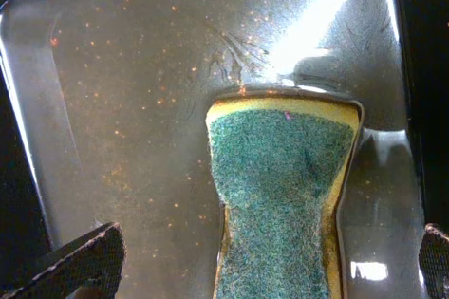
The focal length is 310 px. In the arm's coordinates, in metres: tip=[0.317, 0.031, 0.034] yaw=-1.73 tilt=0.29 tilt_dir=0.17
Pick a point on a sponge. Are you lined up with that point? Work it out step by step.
Sponge: at (283, 138)
Going straight down, the gripper lands at: (273, 222)
Error right in the picture ~ 0.003 m
Error up in the picture ~ 0.030 m
Picture right, in the arm's axes = (cos(yaw), sin(yaw)) = (cos(-1.73), sin(-1.73)) = (-0.159, -0.987)
Picture up, in the arm's axes = (-sin(yaw), cos(yaw)) = (0.987, -0.159)
Move = error right * picture right + error up * picture up = 0.003 * (-0.159, -0.987) + 0.030 * (0.987, -0.159) = (0.029, -0.008) m
New position = tip + move = (0.317, 0.031) + (0.029, -0.008) = (0.346, 0.023) m
Distance to move = sqrt(0.029**2 + (-0.008)**2) = 0.030 m
Lined up (within 0.02 m)? 0.030 >= 0.02, so no
